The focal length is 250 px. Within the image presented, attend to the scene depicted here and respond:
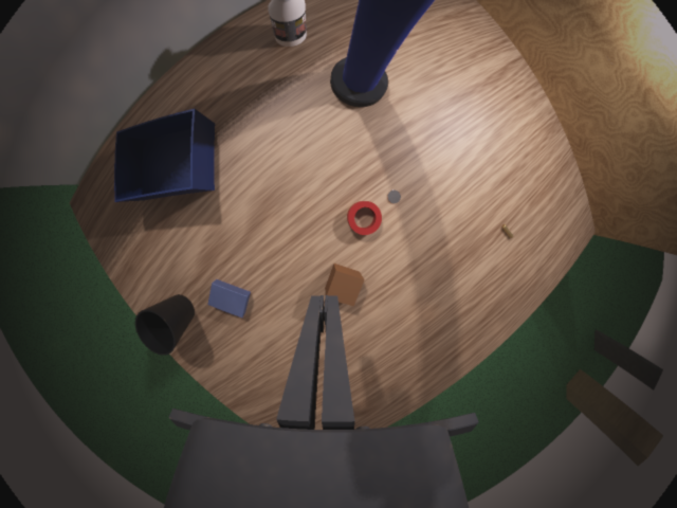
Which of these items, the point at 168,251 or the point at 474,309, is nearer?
the point at 168,251

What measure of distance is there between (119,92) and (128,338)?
4.914 feet

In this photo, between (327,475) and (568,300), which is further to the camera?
(568,300)

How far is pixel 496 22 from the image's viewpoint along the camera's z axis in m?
0.31

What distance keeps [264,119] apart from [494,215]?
1.402ft

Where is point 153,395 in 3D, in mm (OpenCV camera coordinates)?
(-1302, 996, 1234)

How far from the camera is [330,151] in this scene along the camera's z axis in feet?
1.17

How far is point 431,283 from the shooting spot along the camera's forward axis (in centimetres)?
41.3

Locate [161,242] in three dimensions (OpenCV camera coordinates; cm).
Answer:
(-30.5, -1.9, 35.8)

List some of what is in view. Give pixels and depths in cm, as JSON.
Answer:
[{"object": "bottle", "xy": [288, 21], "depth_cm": 24.1}, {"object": "cube", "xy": [344, 284], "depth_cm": 35.3}, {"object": "bin", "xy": [165, 158], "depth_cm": 32.7}, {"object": "coin", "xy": [394, 196], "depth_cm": 37.5}, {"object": "box", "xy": [229, 297], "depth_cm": 36.5}, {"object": "cup", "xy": [158, 329], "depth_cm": 33.2}]

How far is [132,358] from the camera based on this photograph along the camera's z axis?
3.819 ft

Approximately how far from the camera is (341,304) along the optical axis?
406 mm

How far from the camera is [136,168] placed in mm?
310

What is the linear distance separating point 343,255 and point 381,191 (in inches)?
4.57

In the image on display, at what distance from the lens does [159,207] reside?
0.35 metres

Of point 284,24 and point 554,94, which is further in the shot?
point 554,94

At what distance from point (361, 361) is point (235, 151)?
16.45 inches

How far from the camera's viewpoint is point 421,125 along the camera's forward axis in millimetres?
356
